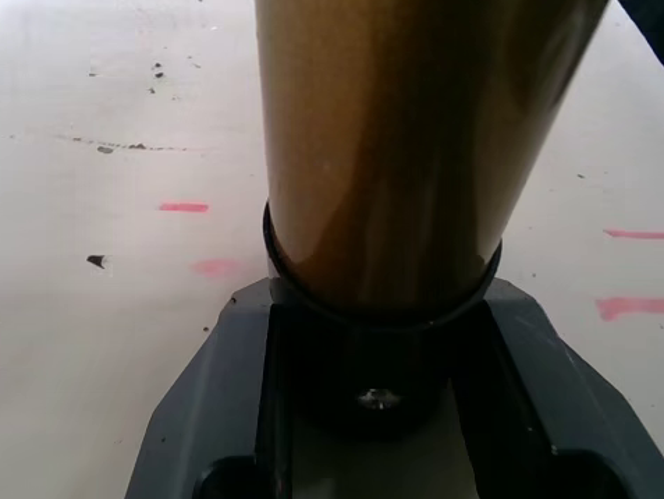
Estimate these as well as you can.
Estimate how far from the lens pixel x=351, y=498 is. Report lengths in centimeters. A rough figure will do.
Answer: 8 cm
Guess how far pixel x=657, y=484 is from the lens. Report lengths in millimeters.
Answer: 59 mm
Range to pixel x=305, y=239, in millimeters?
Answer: 62 mm
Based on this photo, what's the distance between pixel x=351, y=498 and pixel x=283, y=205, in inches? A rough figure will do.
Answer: 2 in
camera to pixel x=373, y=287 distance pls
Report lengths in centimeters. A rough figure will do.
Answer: 6 cm
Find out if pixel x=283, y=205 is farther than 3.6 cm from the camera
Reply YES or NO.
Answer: YES
